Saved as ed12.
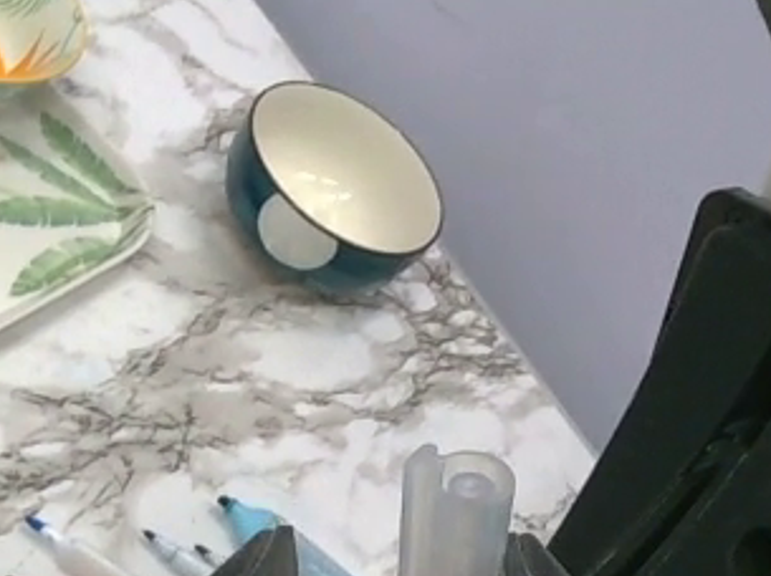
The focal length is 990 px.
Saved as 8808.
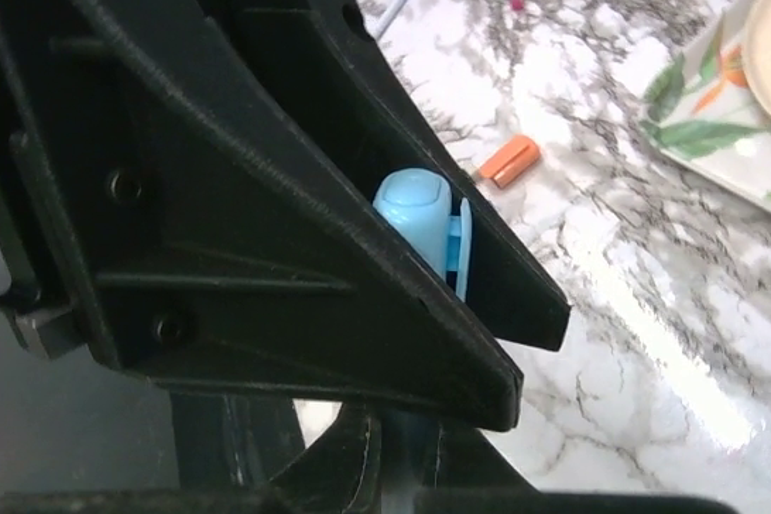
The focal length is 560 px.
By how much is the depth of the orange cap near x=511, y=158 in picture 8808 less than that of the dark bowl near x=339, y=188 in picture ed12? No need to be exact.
13 cm
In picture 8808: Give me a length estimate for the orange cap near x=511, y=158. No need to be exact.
4 cm
